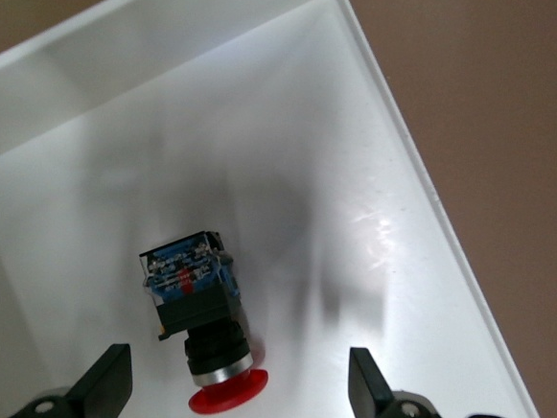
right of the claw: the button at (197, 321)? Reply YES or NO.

NO

